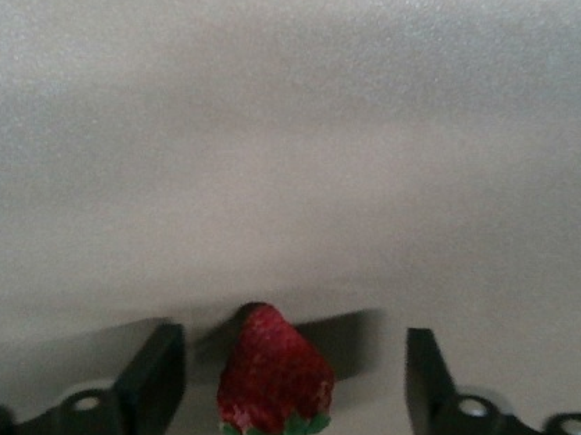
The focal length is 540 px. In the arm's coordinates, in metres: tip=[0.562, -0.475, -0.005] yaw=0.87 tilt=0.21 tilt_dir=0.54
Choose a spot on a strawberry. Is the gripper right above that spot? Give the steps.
Strawberry: at (275, 382)
Where the gripper would land: (294, 370)
Error right in the image ≈ -0.007 m
Error up in the image ≈ 0.012 m, ignoring height (the point only appears below the landing spot because of the viewpoint)
Image right, in the arm's axes = (cos(yaw), sin(yaw)) = (cos(0.87), sin(0.87)) = (0.645, 0.764)
Image up, in the arm's axes = (-sin(yaw), cos(yaw)) = (-0.764, 0.645)
Move = error right · image right + error up · image up = -0.007 · (0.645, 0.764) + 0.012 · (-0.764, 0.645) = (-0.014, 0.002) m
Goal = tip + move = (0.562, -0.475) + (-0.014, 0.002) = (0.548, -0.473) m
Distance to move = √((-0.014)² + 0.002²) = 0.014 m
Lined up (within 0.02 m)? 0.014 < 0.02, so yes
